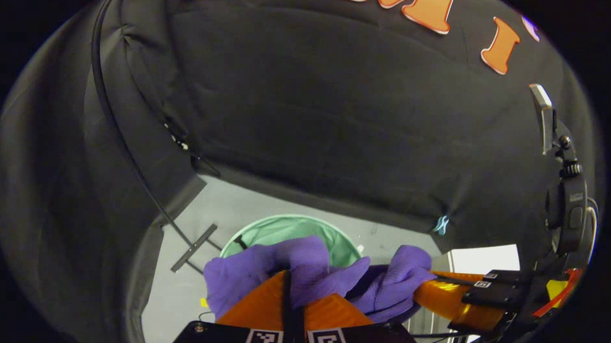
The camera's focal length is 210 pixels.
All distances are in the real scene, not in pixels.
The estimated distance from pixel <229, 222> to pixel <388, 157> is 847mm.
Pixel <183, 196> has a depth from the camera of 1001mm.
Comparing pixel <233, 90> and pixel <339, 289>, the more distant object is pixel <233, 90>.
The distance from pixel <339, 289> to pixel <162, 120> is 975mm.
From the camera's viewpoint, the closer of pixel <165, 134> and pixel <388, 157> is pixel <388, 157>.
